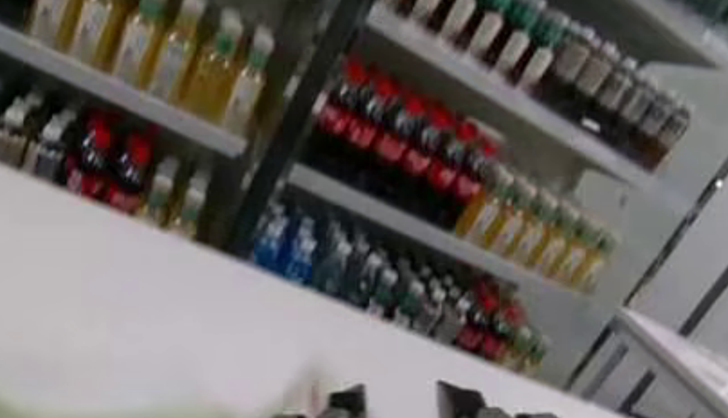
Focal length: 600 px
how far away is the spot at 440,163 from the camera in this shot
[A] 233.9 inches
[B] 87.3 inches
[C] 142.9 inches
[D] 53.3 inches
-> [D]
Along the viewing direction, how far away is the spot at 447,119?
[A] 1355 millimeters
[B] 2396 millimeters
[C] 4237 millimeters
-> [A]
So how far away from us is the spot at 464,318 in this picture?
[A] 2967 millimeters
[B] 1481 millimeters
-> [B]
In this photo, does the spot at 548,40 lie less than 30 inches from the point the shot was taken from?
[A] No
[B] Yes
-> [A]
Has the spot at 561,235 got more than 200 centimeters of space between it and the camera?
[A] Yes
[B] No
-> [B]
